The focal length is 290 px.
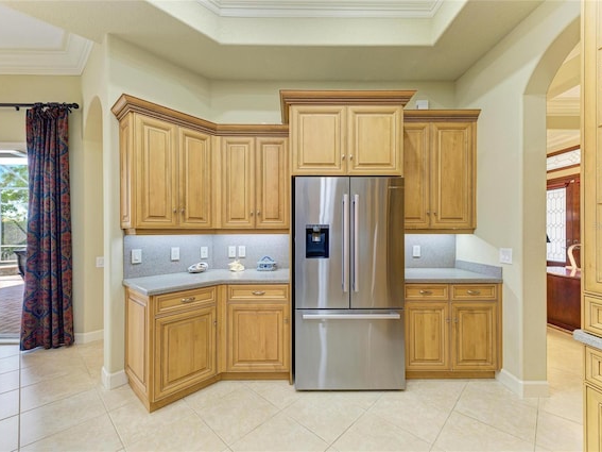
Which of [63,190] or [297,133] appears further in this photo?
[63,190]

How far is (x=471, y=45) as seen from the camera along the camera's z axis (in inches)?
108

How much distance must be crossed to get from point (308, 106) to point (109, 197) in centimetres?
193

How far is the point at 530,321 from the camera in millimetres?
2476

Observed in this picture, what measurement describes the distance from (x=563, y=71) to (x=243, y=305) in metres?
4.21

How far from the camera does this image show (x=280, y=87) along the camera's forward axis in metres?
3.31

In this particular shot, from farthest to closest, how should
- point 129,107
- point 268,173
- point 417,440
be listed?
point 268,173, point 129,107, point 417,440

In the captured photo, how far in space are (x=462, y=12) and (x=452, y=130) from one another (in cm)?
100

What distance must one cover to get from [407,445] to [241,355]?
1433mm

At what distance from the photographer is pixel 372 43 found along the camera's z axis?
9.02ft

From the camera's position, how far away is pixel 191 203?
276 centimetres

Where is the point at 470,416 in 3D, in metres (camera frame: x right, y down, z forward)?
(1.25, 1.41, 2.18)

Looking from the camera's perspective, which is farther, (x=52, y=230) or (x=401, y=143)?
(x=52, y=230)

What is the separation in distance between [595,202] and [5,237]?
5.44m

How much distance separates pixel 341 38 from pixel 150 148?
6.69ft

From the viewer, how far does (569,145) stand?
5.42 meters

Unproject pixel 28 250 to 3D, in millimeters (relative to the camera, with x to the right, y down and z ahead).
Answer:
(-3042, 274, 3097)

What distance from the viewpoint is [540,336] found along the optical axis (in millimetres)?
2483

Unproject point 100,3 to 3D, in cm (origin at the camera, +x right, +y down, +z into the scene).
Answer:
(-155, -171, 216)

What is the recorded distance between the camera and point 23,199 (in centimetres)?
346

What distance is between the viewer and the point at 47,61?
10.6 feet

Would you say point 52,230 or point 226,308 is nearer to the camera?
point 226,308

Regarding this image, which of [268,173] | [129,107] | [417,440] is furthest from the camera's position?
[268,173]
